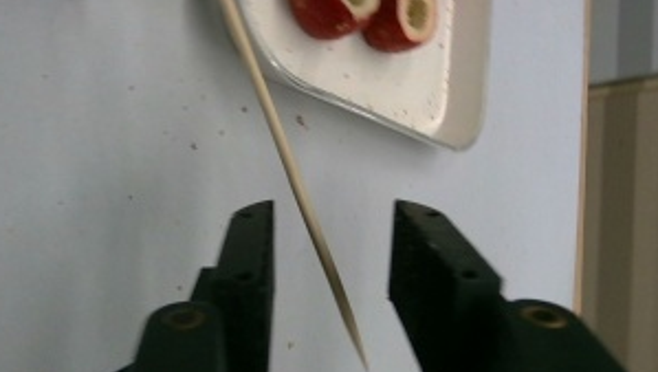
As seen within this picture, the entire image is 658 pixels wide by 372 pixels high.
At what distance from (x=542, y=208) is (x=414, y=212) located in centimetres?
28.6

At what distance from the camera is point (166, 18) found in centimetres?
13.4

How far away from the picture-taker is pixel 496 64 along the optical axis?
296 millimetres

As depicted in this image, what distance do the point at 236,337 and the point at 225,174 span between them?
0.083m

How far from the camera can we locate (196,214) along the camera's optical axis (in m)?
0.140

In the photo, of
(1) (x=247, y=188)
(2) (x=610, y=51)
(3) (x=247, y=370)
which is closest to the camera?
(3) (x=247, y=370)

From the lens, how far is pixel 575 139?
1.340 feet

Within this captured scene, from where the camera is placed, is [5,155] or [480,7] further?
[480,7]

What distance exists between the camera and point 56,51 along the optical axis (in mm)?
112

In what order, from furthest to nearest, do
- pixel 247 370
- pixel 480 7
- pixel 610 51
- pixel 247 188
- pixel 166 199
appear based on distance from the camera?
pixel 610 51
pixel 480 7
pixel 247 188
pixel 166 199
pixel 247 370

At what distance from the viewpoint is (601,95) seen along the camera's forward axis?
1.454 meters

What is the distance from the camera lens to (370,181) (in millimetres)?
202

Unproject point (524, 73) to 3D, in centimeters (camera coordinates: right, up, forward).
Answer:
(12.8, 7.3, 32.8)

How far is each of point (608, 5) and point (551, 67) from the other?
4.094 ft

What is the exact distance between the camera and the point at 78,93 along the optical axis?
4.54 inches

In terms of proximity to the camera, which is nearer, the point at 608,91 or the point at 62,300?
the point at 62,300

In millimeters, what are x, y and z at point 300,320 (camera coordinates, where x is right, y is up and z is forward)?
(-11, -48, 170)

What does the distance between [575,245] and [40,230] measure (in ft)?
1.339

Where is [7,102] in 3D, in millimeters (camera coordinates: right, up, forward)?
(-73, 19, 103)

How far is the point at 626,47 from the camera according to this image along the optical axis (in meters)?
1.375

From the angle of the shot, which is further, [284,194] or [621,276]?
[621,276]

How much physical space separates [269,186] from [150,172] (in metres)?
0.043

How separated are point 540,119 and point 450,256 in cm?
30.1
